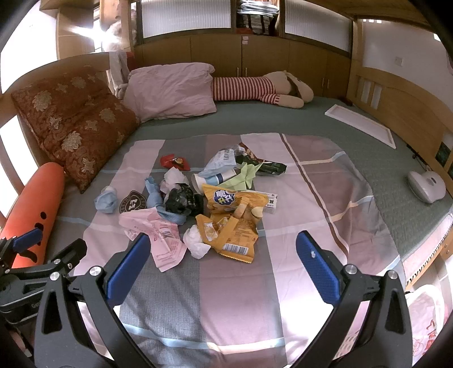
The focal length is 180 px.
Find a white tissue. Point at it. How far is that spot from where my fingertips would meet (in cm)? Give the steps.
Where the fingertips would meet: pixel (225, 232), depth ≈ 12.9 cm
White tissue: pixel (192, 239), depth ≈ 27.9 cm
Forward = object depth − fingertip depth = 27.9 − 12.9 = 15.0 cm
Right of the fingertips ≈ -5.4 cm
Down from the fingertips ≈ 5.6 cm
Straight-line distance = √(forward² + right² + down²) = √(15.0² + (-5.4)² + 5.6²) = 16.9 cm
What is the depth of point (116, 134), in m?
0.530
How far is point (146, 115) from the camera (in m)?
0.737
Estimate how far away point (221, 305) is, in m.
0.221
